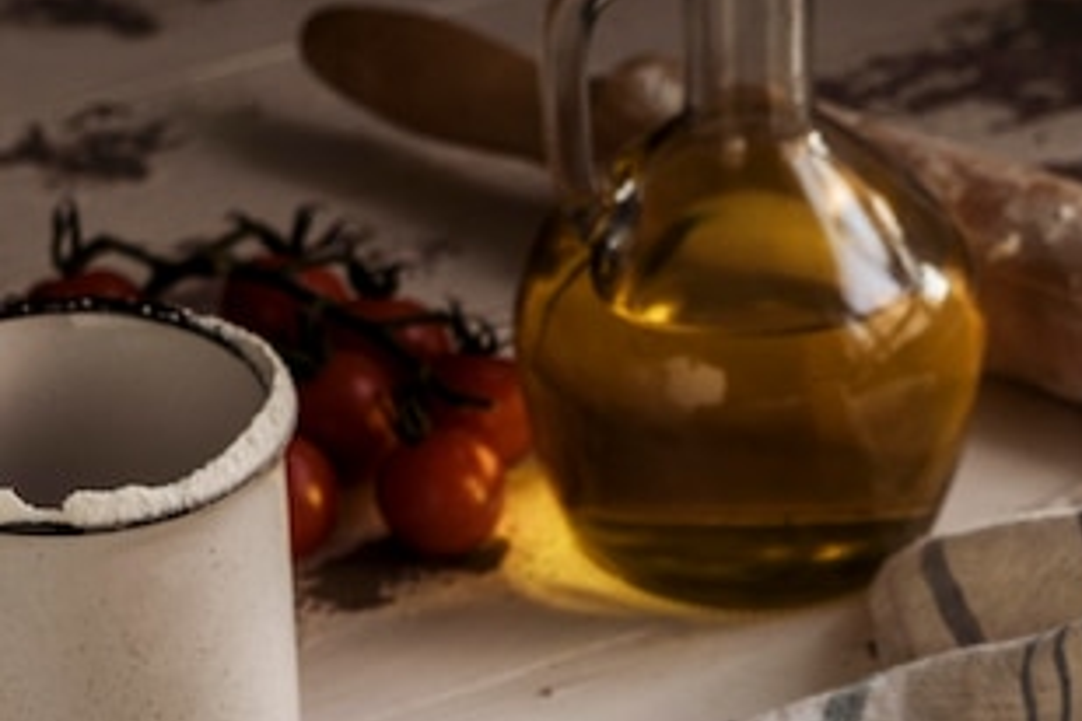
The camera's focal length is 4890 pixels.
For this image, determine the depth of the tomato cluster at pixel (348, 372).
1.30 m

Tell me the distance between the tomato cluster at pixel (348, 372) and the surface at (1073, 250).
0.19 m

Find the distance between the surface at (1073, 250) and the camera.
1.29 m

the surface at (863, 544) further than 0.8 m from cam
yes

what is distance of the surface at (1052, 383) to the camera
1.33 m

